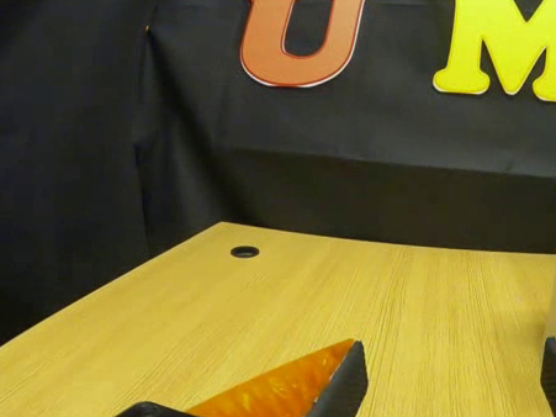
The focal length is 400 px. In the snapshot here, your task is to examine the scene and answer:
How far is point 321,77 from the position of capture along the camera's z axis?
779 mm

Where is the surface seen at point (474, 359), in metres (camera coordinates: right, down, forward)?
(0.210, 0.209, 0.392)

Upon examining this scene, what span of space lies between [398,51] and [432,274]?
0.50 meters

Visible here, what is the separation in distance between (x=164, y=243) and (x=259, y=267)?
39.7 cm

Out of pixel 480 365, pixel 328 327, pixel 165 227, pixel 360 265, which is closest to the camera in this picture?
pixel 480 365

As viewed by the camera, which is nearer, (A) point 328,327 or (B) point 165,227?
(A) point 328,327

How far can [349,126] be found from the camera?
0.77m

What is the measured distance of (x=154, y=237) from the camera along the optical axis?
100.3 cm

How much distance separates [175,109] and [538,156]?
820 mm

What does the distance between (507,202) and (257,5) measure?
74.2cm

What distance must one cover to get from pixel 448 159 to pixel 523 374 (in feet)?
1.62

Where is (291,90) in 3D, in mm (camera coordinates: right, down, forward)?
(16, -275, 805)

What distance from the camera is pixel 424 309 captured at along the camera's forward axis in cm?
52.7

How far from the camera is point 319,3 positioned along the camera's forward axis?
2.471ft

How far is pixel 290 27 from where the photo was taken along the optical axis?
0.79 meters

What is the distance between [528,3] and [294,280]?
0.75 meters

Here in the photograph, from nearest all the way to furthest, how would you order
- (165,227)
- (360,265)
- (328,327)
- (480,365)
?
(480,365)
(328,327)
(360,265)
(165,227)

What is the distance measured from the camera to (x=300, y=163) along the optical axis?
0.83 meters

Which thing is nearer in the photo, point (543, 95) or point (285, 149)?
point (543, 95)

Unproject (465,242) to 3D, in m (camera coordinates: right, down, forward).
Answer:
(0.374, 0.083, 0.730)

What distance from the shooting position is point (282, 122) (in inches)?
32.39

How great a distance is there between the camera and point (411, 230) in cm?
77.2

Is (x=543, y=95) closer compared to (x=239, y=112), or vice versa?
(x=543, y=95)
